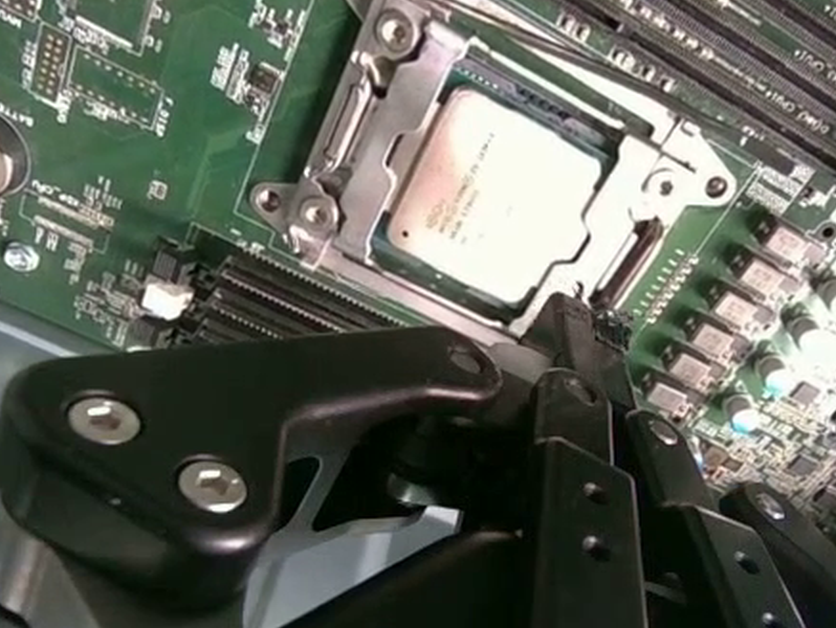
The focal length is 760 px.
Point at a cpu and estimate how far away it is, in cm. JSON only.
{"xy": [490, 194], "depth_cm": 17.8}
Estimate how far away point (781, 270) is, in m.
0.190
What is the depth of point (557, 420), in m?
0.110
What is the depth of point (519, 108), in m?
0.170
